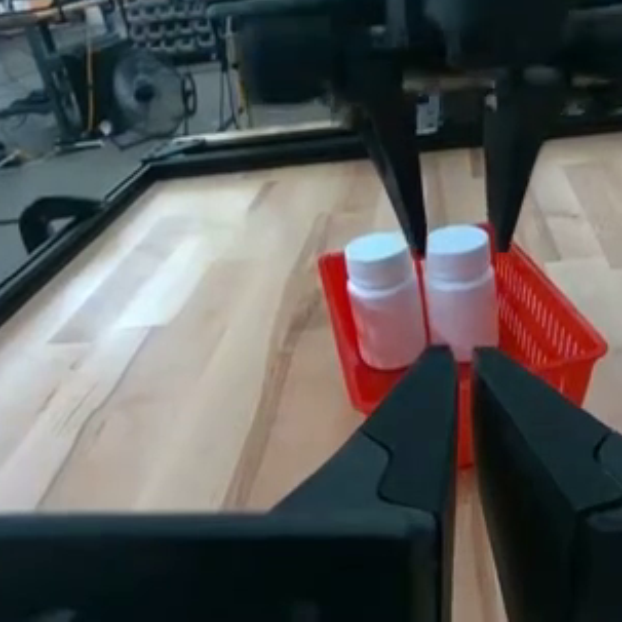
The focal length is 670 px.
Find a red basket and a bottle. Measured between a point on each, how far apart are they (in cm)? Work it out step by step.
Red basket: pixel (571, 345), depth: about 31.8 cm
Bottle: pixel (458, 271), depth: about 36.0 cm
Gap across the image: about 6.1 cm
Depth gap = 36.0 - 31.8 = 4.2 cm
Distance = sqrt(gap across the image^2 + depth gap^2) = sqrt(6.1^2 + 4.2^2) = 7.4 cm
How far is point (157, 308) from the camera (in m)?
0.507
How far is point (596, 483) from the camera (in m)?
0.062
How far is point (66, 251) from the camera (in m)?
0.600
